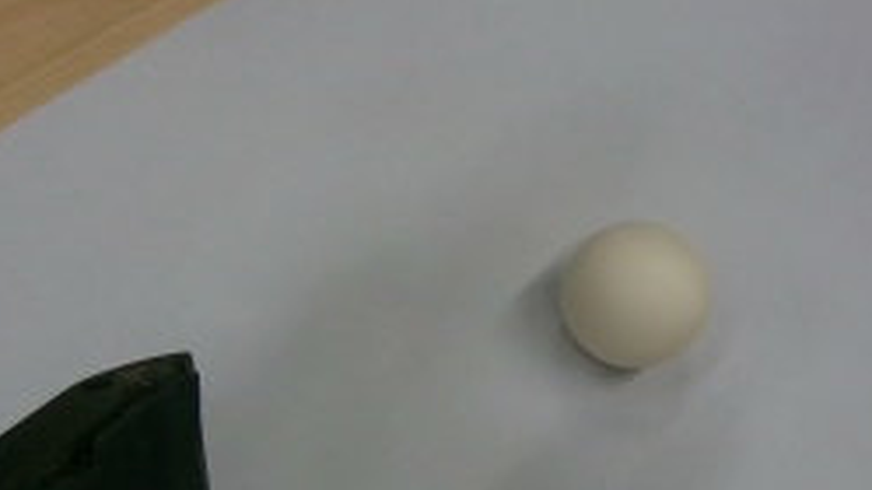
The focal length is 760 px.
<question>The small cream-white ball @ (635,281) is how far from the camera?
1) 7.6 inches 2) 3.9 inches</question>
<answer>1)</answer>
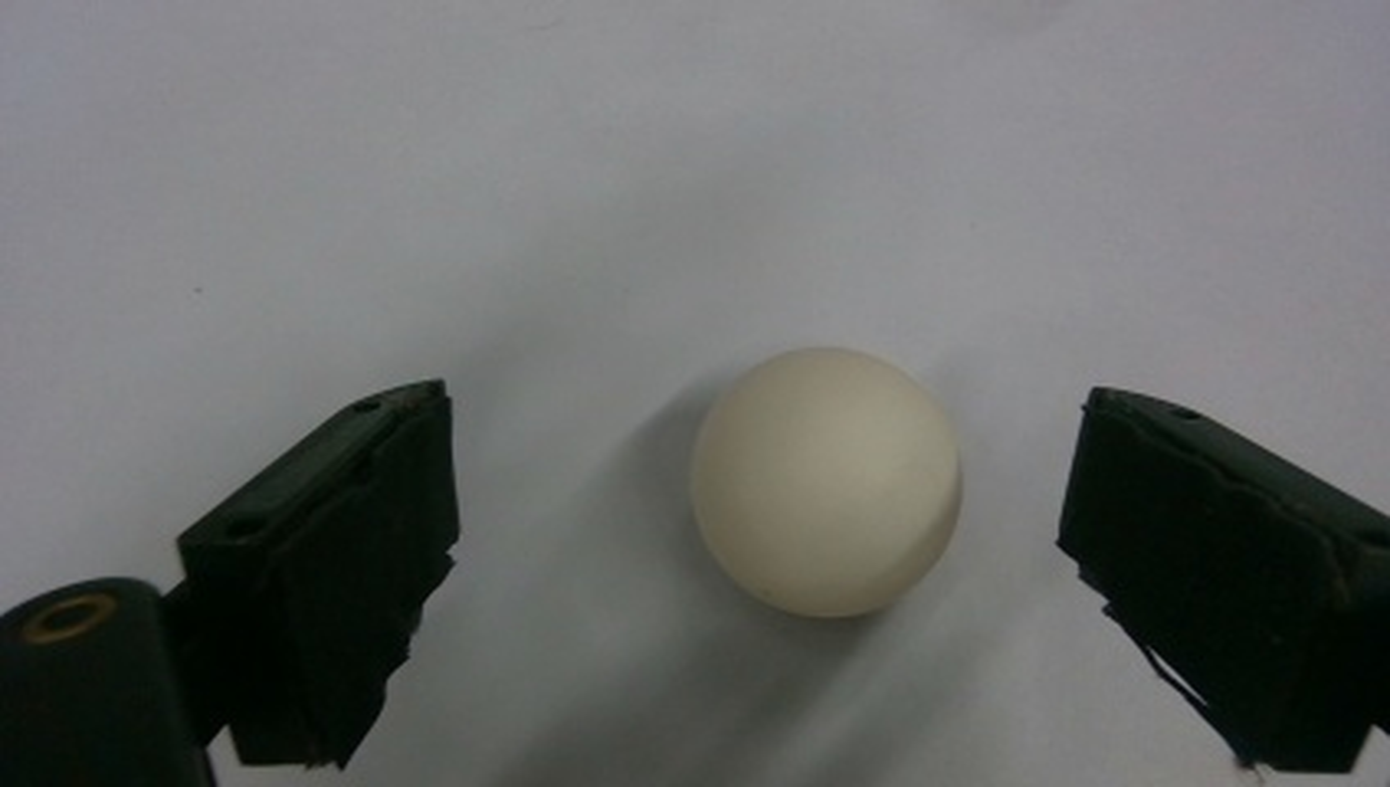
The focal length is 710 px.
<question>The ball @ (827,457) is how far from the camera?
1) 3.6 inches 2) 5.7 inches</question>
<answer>1)</answer>
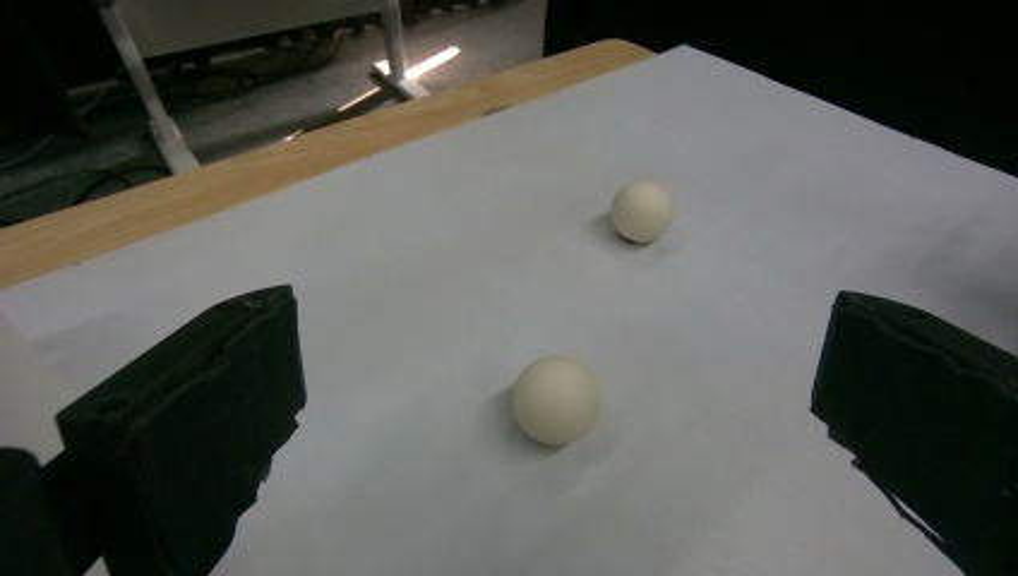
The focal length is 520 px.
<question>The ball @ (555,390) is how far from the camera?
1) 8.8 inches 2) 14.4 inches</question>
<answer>1)</answer>
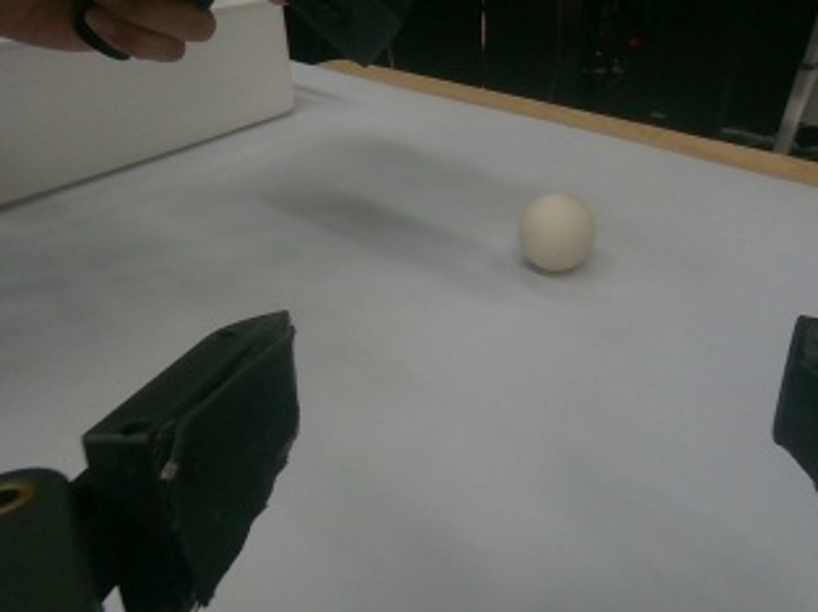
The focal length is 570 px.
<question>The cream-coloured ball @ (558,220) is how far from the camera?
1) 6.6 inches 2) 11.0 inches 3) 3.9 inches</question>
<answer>2)</answer>
